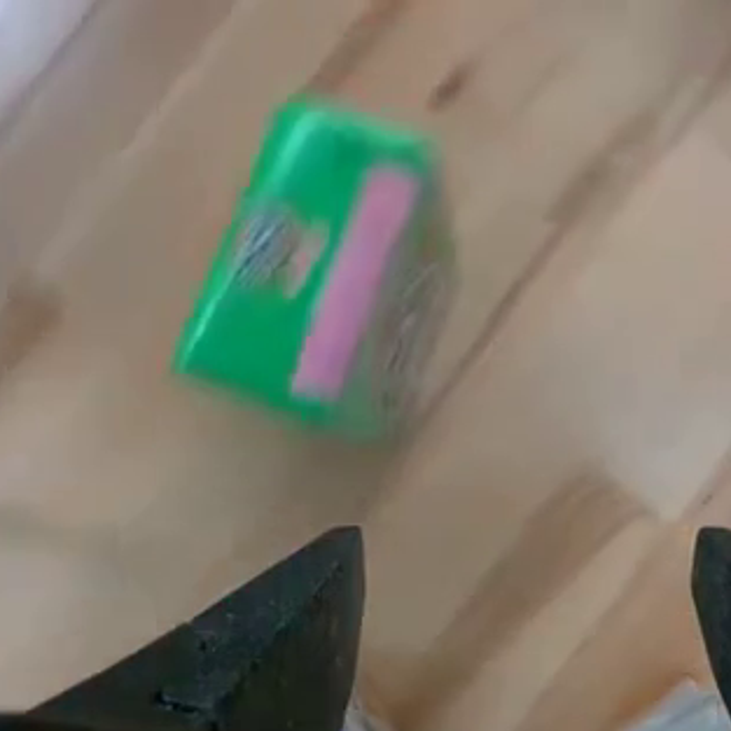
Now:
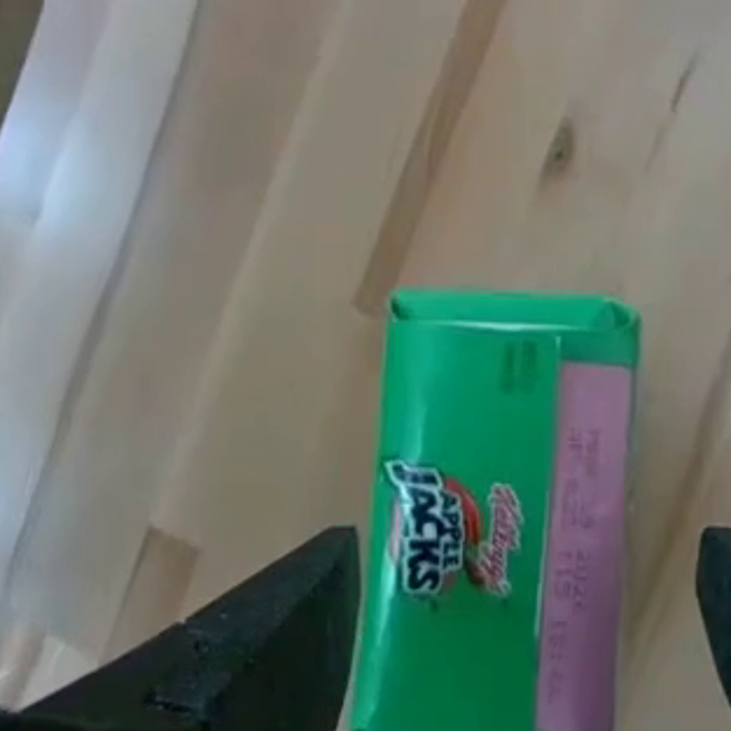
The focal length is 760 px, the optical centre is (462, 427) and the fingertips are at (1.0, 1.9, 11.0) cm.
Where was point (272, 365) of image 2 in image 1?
[170, 181]
